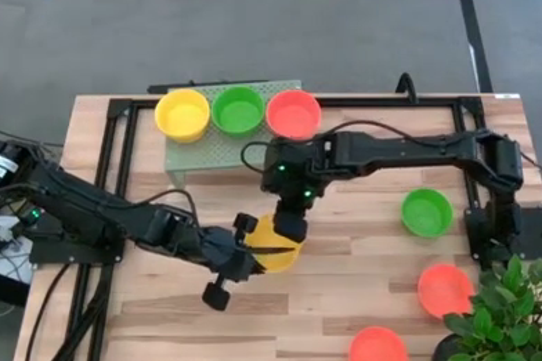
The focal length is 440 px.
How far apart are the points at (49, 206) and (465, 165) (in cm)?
71.7
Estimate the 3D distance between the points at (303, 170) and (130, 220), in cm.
29.8
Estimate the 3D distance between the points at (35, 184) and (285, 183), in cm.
40.3
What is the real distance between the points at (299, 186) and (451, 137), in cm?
27.8
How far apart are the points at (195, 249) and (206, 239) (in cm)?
2.7
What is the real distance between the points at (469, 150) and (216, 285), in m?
0.51
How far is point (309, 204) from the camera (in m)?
0.85
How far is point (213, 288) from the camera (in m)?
0.82
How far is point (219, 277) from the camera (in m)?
0.83
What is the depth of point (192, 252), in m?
0.72
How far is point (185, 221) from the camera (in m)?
0.75
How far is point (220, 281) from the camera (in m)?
0.84
